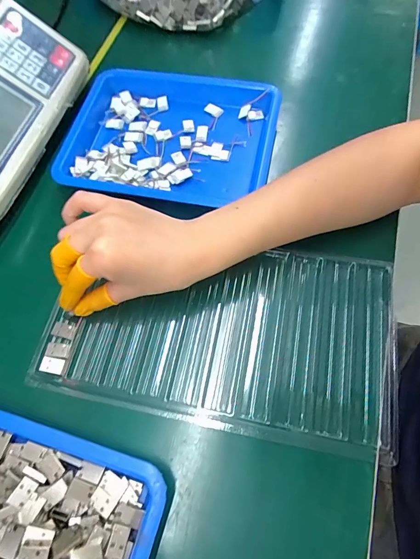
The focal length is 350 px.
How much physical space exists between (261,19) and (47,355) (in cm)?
51.6

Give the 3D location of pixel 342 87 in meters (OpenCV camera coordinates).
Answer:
(0.160, -0.232, 0.421)

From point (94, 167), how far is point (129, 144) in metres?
0.049

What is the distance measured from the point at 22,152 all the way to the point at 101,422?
27.7 cm

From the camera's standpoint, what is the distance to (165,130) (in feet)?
1.298

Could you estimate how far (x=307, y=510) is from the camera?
24.7 centimetres

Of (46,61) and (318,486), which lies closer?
(318,486)

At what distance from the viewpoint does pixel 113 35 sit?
518 millimetres

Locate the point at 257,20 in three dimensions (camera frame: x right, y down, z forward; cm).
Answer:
(6.6, -36.3, 48.8)

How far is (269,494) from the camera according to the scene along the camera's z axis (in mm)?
253

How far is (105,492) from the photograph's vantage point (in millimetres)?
243

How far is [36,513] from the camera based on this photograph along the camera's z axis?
0.233m

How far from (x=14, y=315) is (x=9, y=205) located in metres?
0.111

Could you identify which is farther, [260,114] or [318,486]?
[260,114]

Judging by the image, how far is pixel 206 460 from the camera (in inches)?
10.34

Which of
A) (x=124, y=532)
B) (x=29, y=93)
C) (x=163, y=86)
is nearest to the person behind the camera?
(x=124, y=532)

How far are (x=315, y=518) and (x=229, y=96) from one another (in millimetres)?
414

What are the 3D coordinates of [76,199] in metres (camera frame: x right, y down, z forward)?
(-0.103, -0.062, 0.269)

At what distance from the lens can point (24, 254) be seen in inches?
14.58

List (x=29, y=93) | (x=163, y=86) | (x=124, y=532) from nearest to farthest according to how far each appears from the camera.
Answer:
1. (x=124, y=532)
2. (x=29, y=93)
3. (x=163, y=86)

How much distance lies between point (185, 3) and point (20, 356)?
18.82 inches

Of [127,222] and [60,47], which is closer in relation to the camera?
[127,222]

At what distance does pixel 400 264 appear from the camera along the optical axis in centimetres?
109.3
